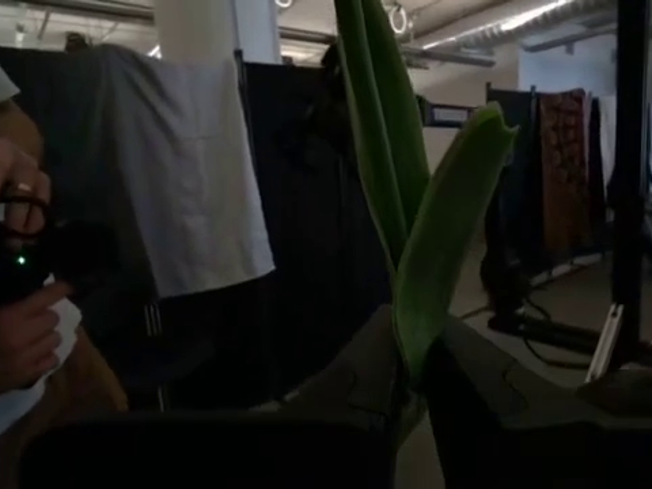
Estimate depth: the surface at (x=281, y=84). 2.249 metres.
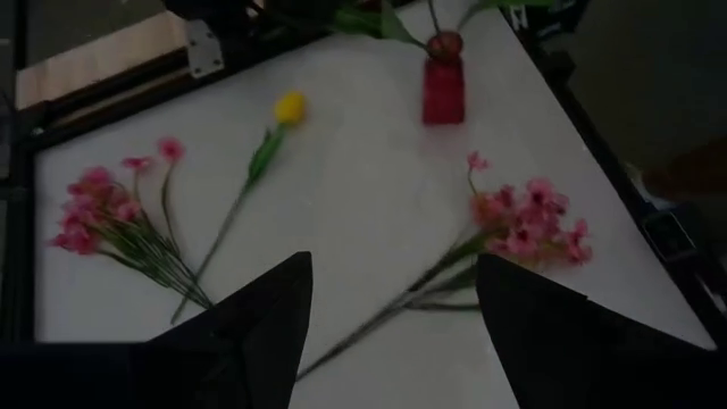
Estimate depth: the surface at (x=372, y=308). 0.401 metres.
